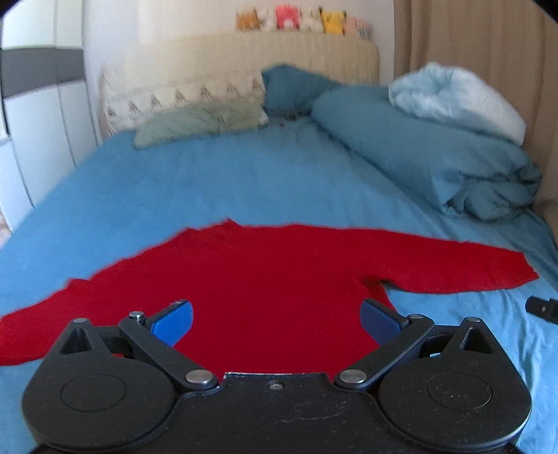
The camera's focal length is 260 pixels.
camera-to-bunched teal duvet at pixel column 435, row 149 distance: 19 in
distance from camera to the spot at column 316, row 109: 41 in
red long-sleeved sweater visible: Yes
